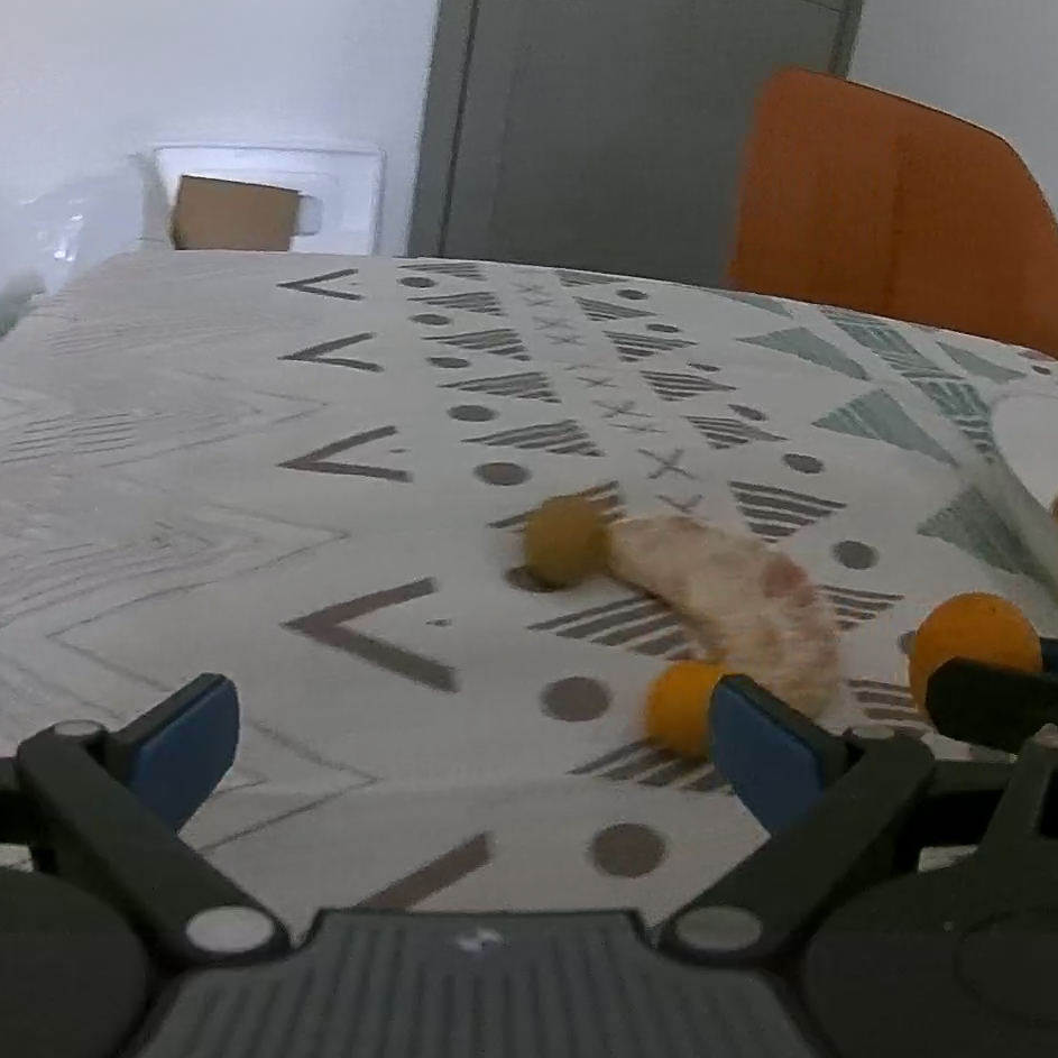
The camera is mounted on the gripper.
Prompt: Does a band rising from the image's bottom edge touch the small orange near column 681, row 706 before it touches the green-brown round fruit near column 563, row 539?
Response: yes

Prompt: Turn the image a quarter turn counterclockwise. Which of the green-brown round fruit near column 563, row 539 or the small orange near column 681, row 706 would then be further right?
Response: the small orange

